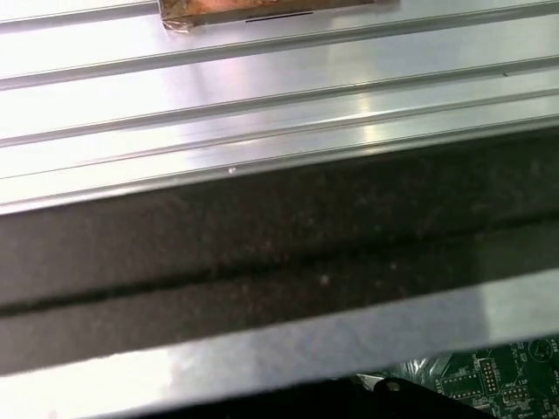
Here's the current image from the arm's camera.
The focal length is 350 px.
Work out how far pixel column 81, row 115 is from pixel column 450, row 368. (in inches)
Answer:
10.0 inches
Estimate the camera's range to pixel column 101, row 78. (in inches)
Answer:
8.5 inches
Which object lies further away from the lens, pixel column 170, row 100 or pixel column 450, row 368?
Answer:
Pixel column 170, row 100
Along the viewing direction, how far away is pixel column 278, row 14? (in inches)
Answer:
8.8 inches
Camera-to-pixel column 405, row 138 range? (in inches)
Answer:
8.6 inches
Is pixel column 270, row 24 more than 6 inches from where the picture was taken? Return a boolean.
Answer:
True
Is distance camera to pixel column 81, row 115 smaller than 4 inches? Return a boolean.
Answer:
False
